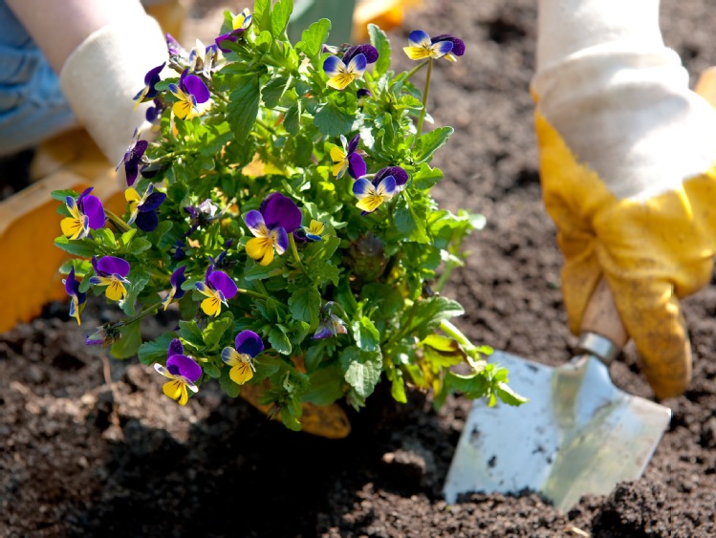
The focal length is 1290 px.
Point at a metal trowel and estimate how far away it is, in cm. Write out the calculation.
Location: (560, 424)
Edge pixels: (447, 501), (627, 338)
Size in the image = √((627 − 447)² + (501 − 338)²) = 243 px
Physical size ≈ 13.2 cm
Depth = focal length × physical size ÷ size in the image = 1290 × 13.2 ÷ 243 = 70.1 cm
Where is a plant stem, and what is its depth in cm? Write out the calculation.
Location: (424, 98)
Edge pixels: (416, 140), (431, 58)
Size in the image = √((431 − 416)² + (140 − 58)²) = 83 px
Physical size ≈ 3.8 cm
Depth = focal length × physical size ÷ size in the image = 1290 × 3.8 ÷ 83 = 59.1 cm
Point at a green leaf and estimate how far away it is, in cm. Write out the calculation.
Location: (244, 107)
Edge pixels: (237, 142), (249, 76)
Size in the image = √((249 − 237)² + (142 − 76)²) = 67 px
Physical size ≈ 2.9 cm
Depth = focal length × physical size ÷ size in the image = 1290 × 2.9 ÷ 67 = 55.8 cm
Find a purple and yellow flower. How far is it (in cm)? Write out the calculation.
Location: (271, 226)
Edge pixels: (256, 259), (285, 197)
Size in the image = √((285 − 256)² + (259 − 197)²) = 68 px
Physical size ≈ 2.8 cm
Depth = focal length × physical size ÷ size in the image = 1290 × 2.8 ÷ 68 = 53.1 cm
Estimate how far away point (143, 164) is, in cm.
58.2
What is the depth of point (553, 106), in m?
0.724
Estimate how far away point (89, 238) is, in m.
0.567
